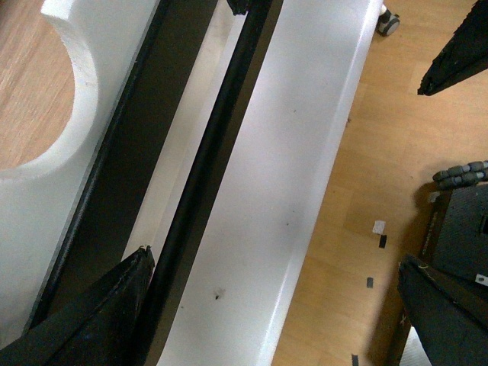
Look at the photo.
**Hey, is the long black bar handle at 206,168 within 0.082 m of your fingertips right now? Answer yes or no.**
yes

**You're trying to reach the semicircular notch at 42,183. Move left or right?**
left

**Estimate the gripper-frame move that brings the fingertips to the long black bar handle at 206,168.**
left 0.020 m; up 0.027 m; forward 0.007 m

